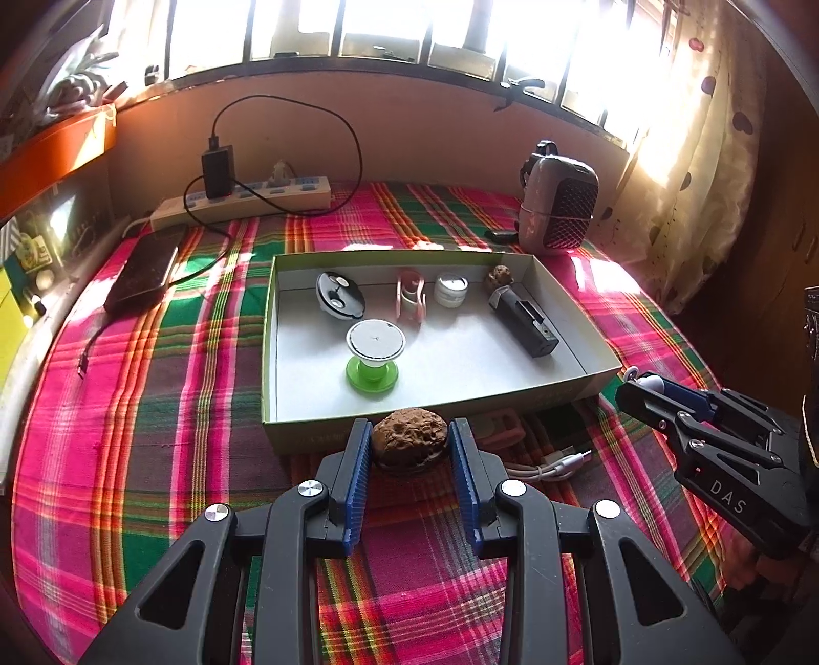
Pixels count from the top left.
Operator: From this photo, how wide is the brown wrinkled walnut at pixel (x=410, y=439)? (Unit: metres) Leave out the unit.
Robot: 0.027
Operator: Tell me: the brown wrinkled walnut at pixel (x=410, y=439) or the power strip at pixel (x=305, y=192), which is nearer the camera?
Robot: brown wrinkled walnut
